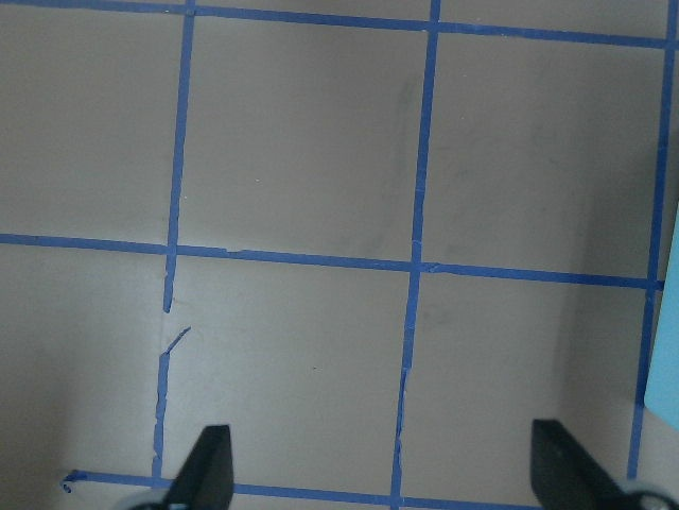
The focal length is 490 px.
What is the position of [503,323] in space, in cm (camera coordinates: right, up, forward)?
(16.3, -6.9, 49.7)

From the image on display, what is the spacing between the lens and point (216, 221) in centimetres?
49.8

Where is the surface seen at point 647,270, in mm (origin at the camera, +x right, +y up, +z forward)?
(307, -15, 493)

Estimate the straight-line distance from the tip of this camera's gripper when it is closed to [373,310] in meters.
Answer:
0.338

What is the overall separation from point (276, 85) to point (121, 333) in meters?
0.295

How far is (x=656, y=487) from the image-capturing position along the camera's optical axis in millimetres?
498

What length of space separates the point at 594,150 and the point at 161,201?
43.6cm

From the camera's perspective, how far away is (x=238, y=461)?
50.4cm

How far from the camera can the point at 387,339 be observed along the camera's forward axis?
49.8 cm

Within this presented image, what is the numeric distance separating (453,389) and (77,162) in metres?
0.444

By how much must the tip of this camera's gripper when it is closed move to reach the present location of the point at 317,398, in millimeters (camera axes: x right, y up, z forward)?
(-36, -88, 341)

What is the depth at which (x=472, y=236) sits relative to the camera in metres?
0.495

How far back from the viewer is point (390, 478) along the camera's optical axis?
50.2 cm

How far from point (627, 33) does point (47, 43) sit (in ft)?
1.906

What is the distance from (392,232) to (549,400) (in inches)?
9.14

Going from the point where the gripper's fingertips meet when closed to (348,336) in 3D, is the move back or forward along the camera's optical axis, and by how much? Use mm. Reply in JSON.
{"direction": "forward", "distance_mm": 339}

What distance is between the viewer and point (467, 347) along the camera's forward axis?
1.633ft

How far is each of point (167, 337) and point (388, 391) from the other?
23.2 cm

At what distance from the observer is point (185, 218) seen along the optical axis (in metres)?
0.498

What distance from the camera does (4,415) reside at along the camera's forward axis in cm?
50.6

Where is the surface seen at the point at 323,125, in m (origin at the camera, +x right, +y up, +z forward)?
(-0.019, 0.129, 0.494)

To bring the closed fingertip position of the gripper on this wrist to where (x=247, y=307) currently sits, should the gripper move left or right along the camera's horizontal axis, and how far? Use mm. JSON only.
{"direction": "left", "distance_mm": 107}
